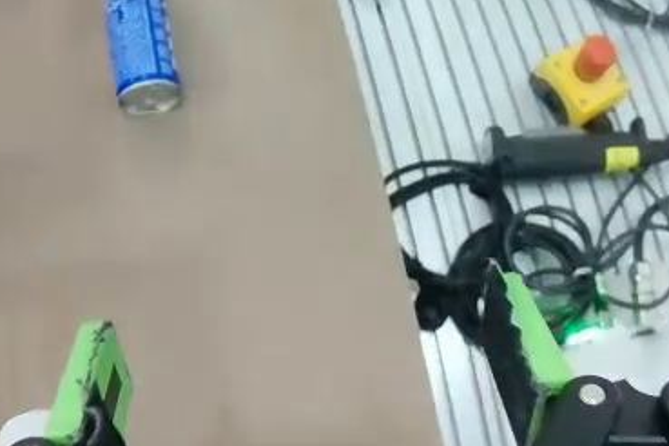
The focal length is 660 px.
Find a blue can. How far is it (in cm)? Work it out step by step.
Position in the image: (145, 73)
Opposite edges: (109, 39), (169, 29)
Span in pixels = sqrt((169 - 109)**2 + (39 - 29)**2) = 61 px
Actual span ~ 5.0 cm
Distance = focal length * actual span / span in pixels = 660 * 5.0 / 61 = 54.1 cm
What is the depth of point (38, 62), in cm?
56.0
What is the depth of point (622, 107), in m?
0.676
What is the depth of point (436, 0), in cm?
73.5
